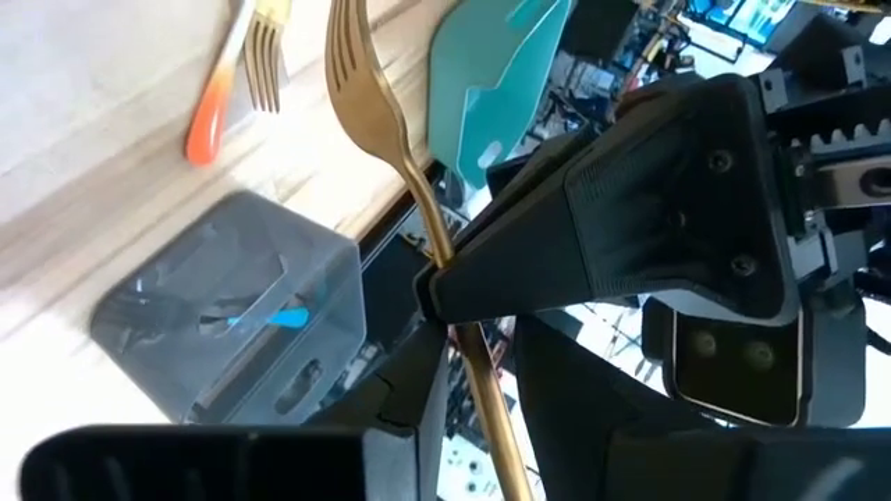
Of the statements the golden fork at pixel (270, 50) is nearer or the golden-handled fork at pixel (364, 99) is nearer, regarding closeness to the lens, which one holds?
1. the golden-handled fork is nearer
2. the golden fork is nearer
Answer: 1.
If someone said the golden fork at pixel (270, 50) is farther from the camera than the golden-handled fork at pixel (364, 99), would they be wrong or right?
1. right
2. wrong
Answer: 1.
